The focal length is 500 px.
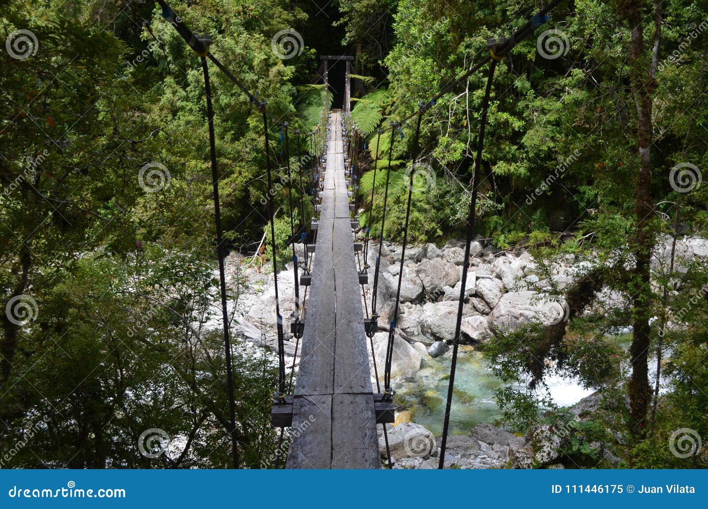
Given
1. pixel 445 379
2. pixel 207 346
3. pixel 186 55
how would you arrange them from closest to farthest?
pixel 207 346
pixel 445 379
pixel 186 55

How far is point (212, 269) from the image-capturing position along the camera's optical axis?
433cm

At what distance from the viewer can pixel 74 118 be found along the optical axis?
2.59 m

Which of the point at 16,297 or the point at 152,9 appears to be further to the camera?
the point at 152,9

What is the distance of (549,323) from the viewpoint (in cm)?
566

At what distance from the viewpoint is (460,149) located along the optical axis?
813cm

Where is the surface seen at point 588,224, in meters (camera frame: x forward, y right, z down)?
(3.68, 1.74, -0.22)

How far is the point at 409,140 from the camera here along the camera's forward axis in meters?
9.25

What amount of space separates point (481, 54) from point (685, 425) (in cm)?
634

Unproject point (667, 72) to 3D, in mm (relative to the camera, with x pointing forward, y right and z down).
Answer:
(3867, 2443, -1414)

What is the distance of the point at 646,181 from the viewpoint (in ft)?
11.6

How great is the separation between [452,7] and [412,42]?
1.57 meters

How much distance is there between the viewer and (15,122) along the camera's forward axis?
2301mm

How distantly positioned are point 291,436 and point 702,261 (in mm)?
3390

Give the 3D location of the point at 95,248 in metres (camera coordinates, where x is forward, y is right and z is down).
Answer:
(4.48, -2.33, -0.05)

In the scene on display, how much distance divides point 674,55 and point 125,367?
573cm

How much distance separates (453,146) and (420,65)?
55.4 inches

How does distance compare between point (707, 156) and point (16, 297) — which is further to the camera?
point (707, 156)

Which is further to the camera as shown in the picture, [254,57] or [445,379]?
[254,57]

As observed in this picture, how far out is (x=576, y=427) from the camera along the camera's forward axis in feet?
13.9

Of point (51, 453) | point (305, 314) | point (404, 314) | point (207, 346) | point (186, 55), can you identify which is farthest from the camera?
point (186, 55)

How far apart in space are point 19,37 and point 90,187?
88 cm

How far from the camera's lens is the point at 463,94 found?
815cm
